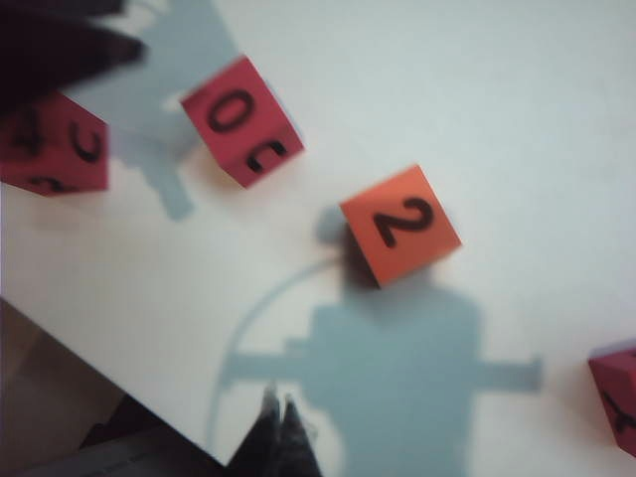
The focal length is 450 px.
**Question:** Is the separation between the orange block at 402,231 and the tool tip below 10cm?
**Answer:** no

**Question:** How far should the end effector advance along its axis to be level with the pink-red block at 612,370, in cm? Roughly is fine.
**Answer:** around 11cm

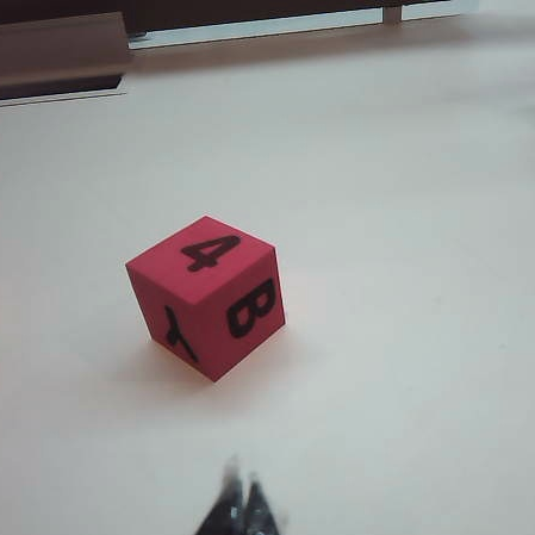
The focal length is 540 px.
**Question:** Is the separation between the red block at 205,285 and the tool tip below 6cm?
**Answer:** no

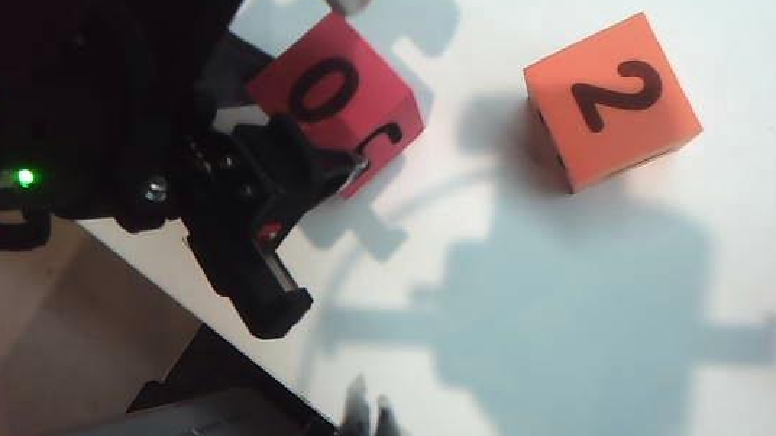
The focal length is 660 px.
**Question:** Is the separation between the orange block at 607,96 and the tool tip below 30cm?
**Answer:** yes

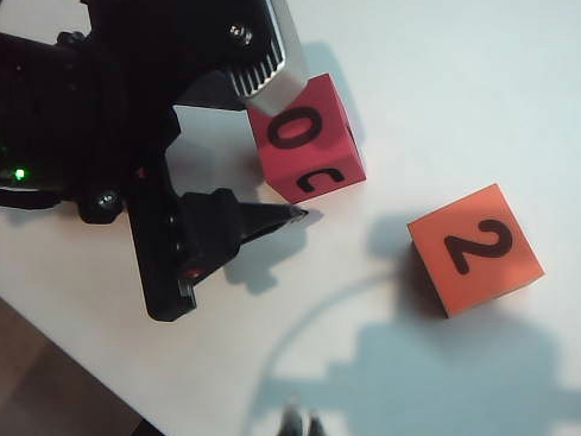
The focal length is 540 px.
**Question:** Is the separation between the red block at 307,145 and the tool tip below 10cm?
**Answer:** no

